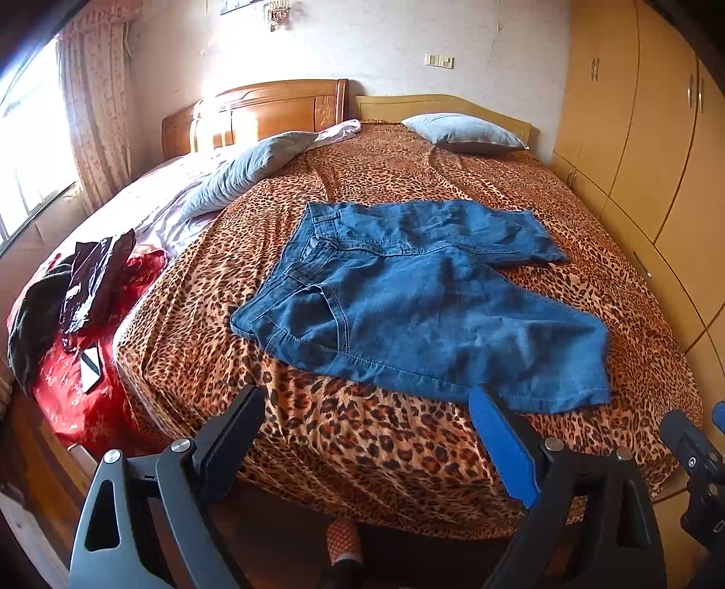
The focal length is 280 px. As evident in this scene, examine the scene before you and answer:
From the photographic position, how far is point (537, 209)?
2.470 ft

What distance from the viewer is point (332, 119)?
1.632 m

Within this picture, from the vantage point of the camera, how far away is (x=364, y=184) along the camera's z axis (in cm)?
80.0

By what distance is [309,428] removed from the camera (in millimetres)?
308

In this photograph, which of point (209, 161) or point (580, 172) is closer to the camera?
point (580, 172)

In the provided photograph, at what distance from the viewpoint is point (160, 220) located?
101.0 cm

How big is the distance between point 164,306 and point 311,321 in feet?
1.035

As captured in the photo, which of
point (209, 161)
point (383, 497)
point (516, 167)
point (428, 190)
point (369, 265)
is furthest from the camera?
point (209, 161)

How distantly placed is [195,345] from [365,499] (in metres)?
0.357

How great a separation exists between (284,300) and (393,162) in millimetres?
800

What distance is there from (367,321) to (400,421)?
0.150m

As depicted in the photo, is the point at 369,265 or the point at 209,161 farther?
the point at 209,161

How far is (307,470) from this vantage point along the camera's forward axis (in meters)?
0.327

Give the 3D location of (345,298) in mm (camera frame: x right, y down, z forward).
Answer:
(-30, -13, 431)

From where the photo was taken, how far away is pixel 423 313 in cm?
41.3

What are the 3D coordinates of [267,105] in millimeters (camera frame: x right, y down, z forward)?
(-710, -1462, 1544)

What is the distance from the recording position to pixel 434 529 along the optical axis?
0.385 meters

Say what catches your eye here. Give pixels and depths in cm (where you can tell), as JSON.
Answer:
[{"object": "wall switches", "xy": [438, 60]}, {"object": "leopard-print bed", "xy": [363, 461], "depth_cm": 29.2}, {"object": "pants", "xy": [408, 295], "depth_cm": 43.1}, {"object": "slipper", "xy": [344, 538]}]
